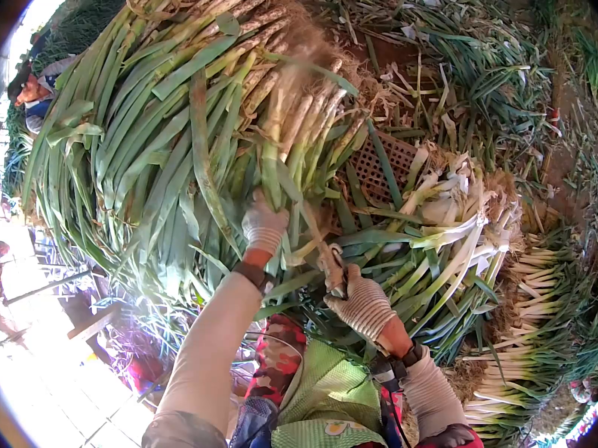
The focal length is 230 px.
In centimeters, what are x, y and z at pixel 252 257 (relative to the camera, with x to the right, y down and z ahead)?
(-8.0, 5.7, 38.8)

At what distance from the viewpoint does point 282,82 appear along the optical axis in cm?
42.9

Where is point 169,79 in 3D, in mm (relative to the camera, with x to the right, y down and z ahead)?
(-228, -246, 293)

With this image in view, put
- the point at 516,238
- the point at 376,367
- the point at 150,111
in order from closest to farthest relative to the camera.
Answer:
1. the point at 376,367
2. the point at 150,111
3. the point at 516,238

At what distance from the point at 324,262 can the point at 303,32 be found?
0.50m

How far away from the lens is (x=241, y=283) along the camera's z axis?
0.34 metres

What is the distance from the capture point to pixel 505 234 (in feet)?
1.51

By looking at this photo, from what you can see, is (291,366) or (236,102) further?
(291,366)

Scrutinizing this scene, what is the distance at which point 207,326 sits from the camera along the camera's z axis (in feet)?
0.90

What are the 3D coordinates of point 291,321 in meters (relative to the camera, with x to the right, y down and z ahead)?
(-0.026, 0.314, 0.690)

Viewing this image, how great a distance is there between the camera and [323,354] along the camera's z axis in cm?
58.6

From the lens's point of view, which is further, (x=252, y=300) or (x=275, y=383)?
(x=275, y=383)

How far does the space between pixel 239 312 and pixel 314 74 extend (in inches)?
21.71

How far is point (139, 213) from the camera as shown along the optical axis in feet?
1.17

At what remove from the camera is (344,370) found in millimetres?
538

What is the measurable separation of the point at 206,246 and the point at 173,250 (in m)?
0.11

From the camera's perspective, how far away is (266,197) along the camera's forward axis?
44.9cm

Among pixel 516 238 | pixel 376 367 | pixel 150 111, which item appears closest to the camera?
pixel 376 367

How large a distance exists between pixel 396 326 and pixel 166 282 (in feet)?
1.60

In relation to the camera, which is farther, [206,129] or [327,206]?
[327,206]

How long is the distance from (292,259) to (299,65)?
45.5cm

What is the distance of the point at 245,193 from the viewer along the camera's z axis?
513mm

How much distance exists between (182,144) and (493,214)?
825 mm
